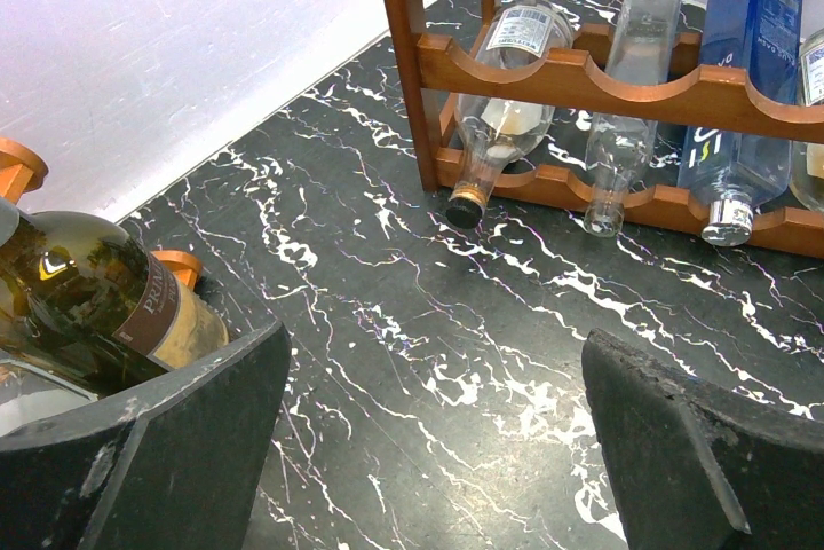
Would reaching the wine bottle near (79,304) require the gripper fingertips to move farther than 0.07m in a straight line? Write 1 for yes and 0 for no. 1
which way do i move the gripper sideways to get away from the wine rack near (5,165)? right
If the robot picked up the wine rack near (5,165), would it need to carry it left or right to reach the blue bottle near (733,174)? right
